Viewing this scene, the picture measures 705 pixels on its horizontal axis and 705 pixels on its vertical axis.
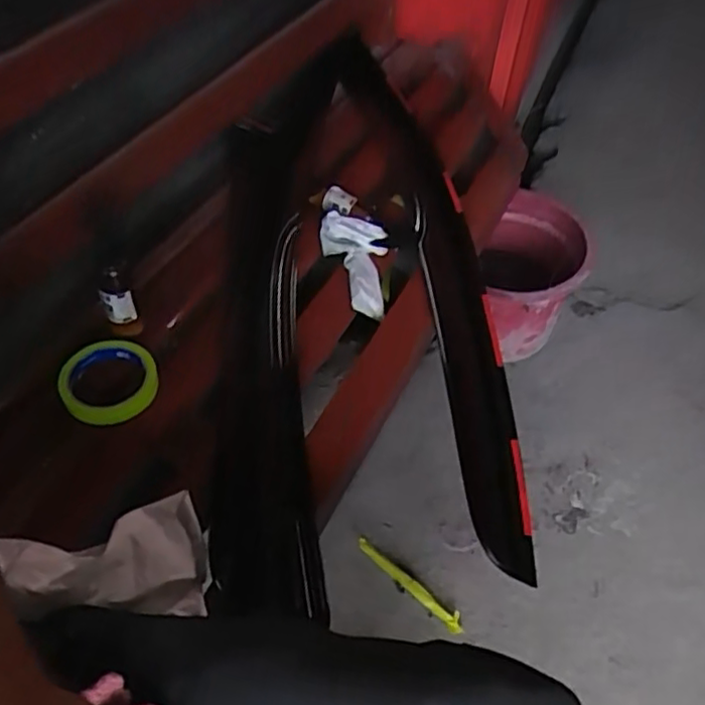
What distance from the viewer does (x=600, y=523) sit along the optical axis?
1199 millimetres

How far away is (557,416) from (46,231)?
102.2 cm

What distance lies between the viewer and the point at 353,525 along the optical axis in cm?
116.0

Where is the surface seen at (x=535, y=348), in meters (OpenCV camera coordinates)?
(0.406, -0.008, 1.490)

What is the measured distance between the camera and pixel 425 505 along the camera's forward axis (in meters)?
1.19

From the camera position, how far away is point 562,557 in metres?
1.15

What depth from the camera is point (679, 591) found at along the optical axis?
3.627 feet

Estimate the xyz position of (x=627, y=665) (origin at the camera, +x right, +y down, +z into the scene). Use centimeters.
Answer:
(42.5, 48.2, 103.4)

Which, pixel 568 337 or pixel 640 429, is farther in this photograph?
pixel 568 337

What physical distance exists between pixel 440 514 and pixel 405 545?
8.6 centimetres

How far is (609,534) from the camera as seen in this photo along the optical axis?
46.46 inches

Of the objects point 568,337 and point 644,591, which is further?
point 568,337

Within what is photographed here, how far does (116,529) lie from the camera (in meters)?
0.61

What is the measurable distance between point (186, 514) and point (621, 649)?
30.50 inches

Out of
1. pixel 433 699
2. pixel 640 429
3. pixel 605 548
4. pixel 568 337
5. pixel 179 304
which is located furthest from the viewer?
pixel 568 337

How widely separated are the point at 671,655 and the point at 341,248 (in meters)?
0.81

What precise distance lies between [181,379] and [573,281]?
0.81m

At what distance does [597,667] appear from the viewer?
3.371ft

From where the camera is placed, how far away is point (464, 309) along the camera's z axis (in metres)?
1.31

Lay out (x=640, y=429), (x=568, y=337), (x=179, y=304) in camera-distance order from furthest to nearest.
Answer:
(x=568, y=337), (x=640, y=429), (x=179, y=304)

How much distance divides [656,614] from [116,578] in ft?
2.92

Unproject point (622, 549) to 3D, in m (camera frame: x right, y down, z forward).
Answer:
(0.466, 0.339, 1.156)

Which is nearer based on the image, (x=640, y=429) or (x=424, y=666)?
(x=424, y=666)
